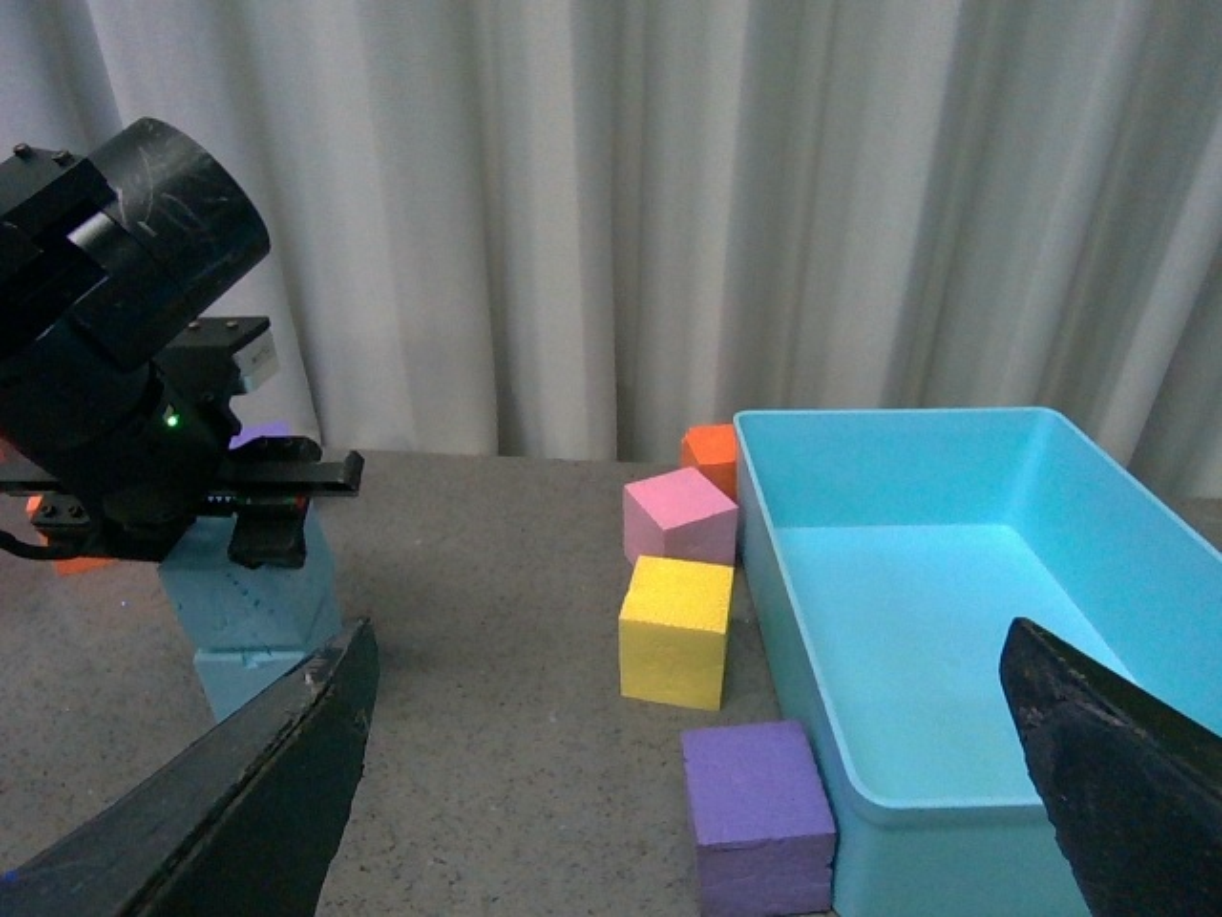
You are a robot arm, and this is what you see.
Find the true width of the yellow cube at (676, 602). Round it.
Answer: Close to 6 cm.
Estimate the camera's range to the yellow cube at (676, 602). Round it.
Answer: Maybe 43 cm.
